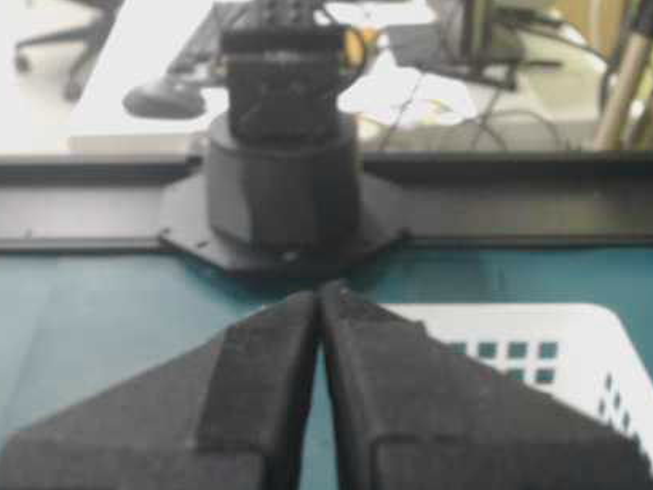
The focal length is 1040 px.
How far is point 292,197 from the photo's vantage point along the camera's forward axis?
736 mm

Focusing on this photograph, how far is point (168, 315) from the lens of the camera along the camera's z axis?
0.711 m

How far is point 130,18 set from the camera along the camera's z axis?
1407 millimetres

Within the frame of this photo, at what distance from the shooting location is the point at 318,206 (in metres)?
0.745

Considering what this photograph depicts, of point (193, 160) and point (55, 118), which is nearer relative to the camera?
point (193, 160)

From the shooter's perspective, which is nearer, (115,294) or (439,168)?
(115,294)

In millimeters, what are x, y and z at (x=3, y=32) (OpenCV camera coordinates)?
(-931, -614, 2990)

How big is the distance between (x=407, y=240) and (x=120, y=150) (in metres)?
0.395

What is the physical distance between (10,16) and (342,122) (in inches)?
103.25

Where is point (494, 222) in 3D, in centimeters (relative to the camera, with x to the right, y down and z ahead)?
(13.5, -1.8, 84.3)

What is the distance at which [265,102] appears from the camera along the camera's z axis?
73.2cm

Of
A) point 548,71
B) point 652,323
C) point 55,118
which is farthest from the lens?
point 55,118

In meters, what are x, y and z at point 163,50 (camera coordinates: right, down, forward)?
(-0.202, -0.241, 1.291)

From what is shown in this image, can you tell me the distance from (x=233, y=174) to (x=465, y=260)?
0.615 feet

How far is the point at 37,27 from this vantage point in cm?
298.9

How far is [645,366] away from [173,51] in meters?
0.794

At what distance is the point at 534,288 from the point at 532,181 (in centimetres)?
18.6

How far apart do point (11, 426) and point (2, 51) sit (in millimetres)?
2440

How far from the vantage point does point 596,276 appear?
0.773 metres

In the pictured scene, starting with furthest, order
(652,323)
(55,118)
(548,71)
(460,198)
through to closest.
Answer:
1. (55,118)
2. (548,71)
3. (460,198)
4. (652,323)

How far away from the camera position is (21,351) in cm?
66.6

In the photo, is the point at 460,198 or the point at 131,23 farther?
the point at 131,23

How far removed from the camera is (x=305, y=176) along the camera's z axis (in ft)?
2.403
